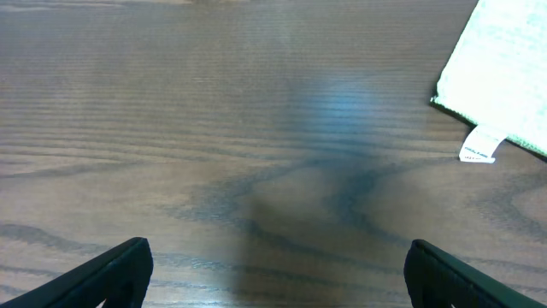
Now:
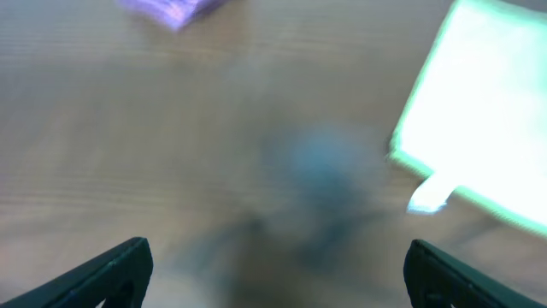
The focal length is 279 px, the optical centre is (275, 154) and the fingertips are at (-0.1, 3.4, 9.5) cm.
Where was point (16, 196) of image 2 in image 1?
[32, 146]
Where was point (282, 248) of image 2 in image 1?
[308, 198]
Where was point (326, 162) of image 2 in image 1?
[360, 106]
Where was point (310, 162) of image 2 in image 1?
[341, 108]
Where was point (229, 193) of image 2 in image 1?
[250, 142]
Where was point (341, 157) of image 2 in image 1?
[377, 101]
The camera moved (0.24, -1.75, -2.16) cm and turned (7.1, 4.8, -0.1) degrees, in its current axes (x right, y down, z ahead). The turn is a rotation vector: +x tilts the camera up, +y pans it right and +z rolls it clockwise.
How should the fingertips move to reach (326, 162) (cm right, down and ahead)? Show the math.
In image 1: (360, 106)
Lens distortion: small
With the camera's turn undone = (360, 106) rotated by (-7.1, -4.8, 0.1) degrees = (334, 142)
Parallax in y = 142 − 162 = -20 px
Pixels from centre = 142 − 154 = -12 px
Depth = (focal length × move down − pixels from centre × move ahead) ÷ parallax = (279 × (-1.75) − (-12) × (-2.16)) ÷ (-20) = (-488.25 − 25.92) ÷ (-20) = -514.17 ÷ (-20) = 25.7 cm
Right of the camera = (x − centre x) × depth ÷ focal length = (326 − 275) × 25.7 ÷ 279 = 4.7 cm
Down from the camera = (y − centre y) × depth ÷ focal length = (162 − 154) × 25.7 ÷ 279 = 0.7 cm
Offset = (right, down, depth) − fingertips = (4.7, 0.7, 25.7) − (-0.1, 3.4, 9.5) = (4.8, -2.7, 16.2) cm
Would the fingertips close on that exact spot? no
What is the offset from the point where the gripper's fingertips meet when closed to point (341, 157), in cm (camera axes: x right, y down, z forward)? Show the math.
In image 1: (377, 101)
Lens distortion: small
With the camera's turn undone = (377, 101) rotated by (-7.1, -4.8, 0.1) degrees = (350, 137)
Parallax in y = 137 − 157 = -20 px
Pixels from centre = 137 − 154 = -17 px
Depth = (focal length × move down − pixels from centre × move ahead) ÷ parallax = (279 × (-1.75) − (-17) × (-2.16)) ÷ (-20) = (-488.25 − 36.72) ÷ (-20) = -524.97 ÷ (-20) = 26.2 cm
Right of the camera = (x − centre x) × depth ÷ focal length = (341 − 275) × 26.2 ÷ 279 = 6.2 cm
Down from the camera = (y − centre y) × depth ÷ focal length = (157 − 154) × 26.2 ÷ 279 = 0.3 cm
Offset = (right, down, depth) − fingertips = (6.2, 0.3, 26.2) − (-0.1, 3.4, 9.5) = (6.3, -3.1, 16.7) cm
Would the fingertips close on that exact spot? no
